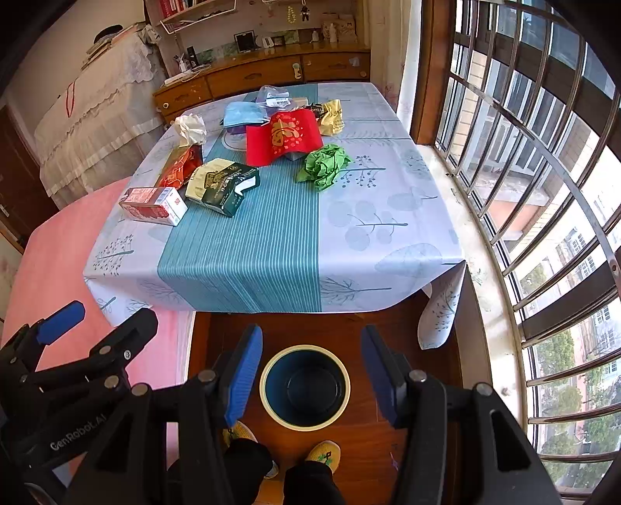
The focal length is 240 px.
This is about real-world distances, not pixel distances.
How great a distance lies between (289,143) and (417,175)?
0.20 metres

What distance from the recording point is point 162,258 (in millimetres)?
293

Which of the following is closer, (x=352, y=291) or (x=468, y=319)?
(x=352, y=291)

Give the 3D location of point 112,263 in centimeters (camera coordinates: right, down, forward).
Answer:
(-34.0, -0.5, 30.1)

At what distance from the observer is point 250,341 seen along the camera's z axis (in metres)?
0.10

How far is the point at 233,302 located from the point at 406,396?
318 millimetres

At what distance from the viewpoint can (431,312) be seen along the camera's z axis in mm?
353

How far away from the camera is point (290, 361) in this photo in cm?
67.8

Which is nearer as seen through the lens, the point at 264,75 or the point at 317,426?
the point at 317,426

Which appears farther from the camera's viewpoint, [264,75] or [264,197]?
[264,75]

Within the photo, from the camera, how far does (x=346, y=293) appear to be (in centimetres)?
31.7

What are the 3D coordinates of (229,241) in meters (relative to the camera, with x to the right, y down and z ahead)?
(-0.106, -0.034, 0.293)

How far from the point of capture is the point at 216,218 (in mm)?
317

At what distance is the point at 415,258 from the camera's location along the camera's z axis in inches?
10.13

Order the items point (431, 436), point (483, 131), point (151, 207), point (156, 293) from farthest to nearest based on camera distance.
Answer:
point (483, 131) > point (156, 293) > point (151, 207) > point (431, 436)

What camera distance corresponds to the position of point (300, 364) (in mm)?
737

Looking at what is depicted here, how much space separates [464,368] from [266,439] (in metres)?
0.74

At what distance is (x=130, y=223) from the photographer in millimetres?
343

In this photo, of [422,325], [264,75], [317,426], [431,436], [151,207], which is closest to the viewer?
[431,436]

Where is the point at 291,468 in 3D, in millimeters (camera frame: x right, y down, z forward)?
(-63, 646, 558)

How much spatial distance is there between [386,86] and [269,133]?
0.71m

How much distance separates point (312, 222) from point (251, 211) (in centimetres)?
8.8

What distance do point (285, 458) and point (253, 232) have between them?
0.80 m
